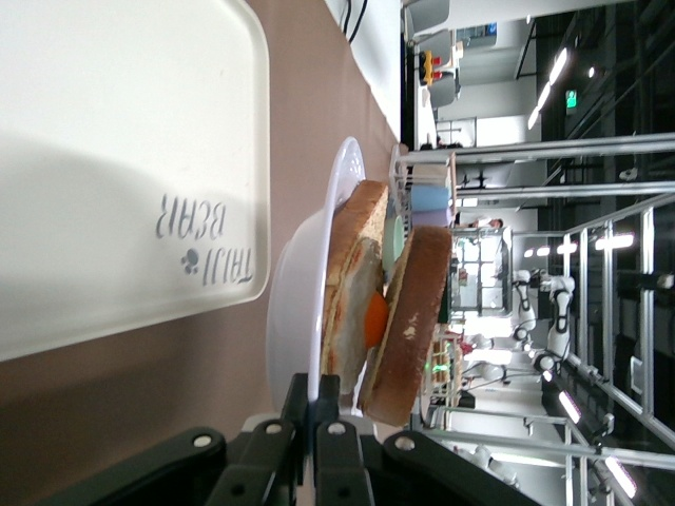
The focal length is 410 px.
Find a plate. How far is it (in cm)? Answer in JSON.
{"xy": [299, 284], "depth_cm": 16.1}
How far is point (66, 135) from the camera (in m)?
0.209
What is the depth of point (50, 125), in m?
0.200
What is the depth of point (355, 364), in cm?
18.5
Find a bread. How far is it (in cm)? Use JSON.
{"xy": [397, 361], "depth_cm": 17.1}
